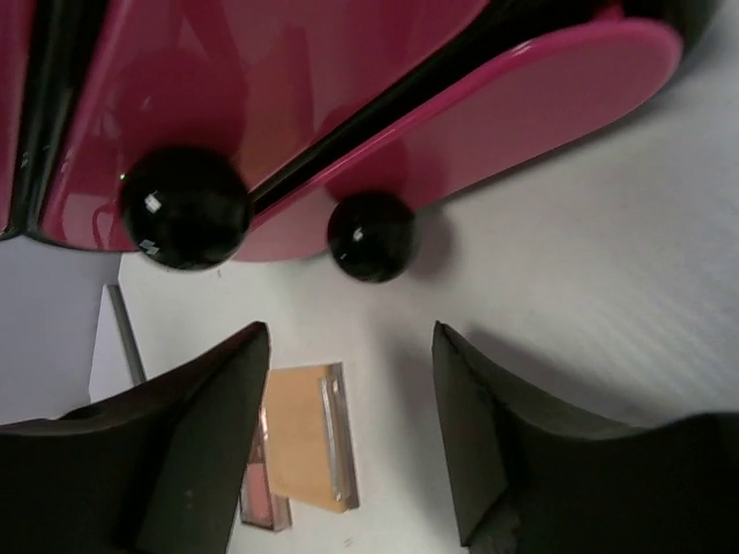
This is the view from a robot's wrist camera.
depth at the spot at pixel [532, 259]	13.9 cm
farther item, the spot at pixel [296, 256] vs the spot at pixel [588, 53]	the spot at pixel [296, 256]
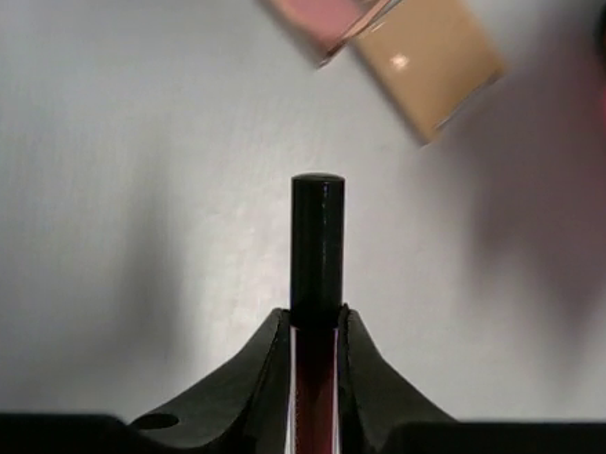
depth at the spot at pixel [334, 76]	28.1 cm
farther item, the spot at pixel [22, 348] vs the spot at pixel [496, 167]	the spot at pixel [496, 167]
